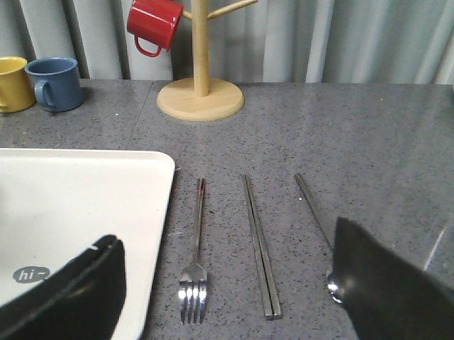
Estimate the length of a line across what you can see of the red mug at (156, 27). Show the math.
Real span: about 6.9 cm
Edge pixels: (128, 19), (174, 32)
Apparent span = sqrt((174 - 128)^2 + (32 - 19)^2) = 48 px
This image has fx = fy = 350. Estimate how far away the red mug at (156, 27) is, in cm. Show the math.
Depth = focal length * real span / apparent span = 350 * 6.9 / 48 = 50.3 cm
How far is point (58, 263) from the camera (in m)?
0.329
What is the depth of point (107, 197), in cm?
40.2
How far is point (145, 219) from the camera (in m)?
0.376
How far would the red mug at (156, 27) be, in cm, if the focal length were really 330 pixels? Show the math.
Depth = focal length * real span / apparent span = 330 * 6.9 / 48 = 47.4 cm
